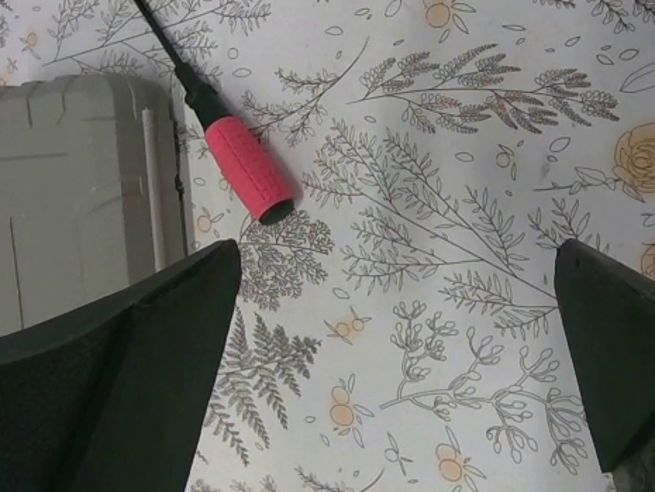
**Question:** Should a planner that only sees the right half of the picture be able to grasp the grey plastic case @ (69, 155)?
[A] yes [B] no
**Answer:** [B] no

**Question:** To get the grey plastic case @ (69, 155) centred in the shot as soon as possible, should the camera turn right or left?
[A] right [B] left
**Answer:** [B] left

